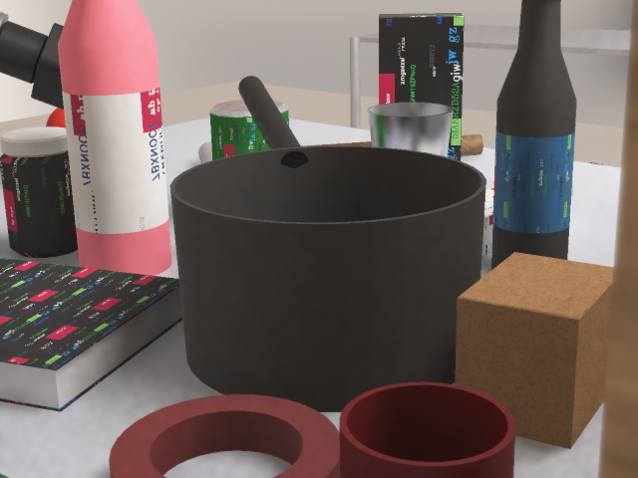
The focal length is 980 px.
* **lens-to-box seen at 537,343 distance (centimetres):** 51.7
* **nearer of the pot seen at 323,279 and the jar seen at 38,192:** pot
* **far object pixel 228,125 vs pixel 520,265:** pixel 228,125
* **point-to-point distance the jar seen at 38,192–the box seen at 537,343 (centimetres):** 47.9
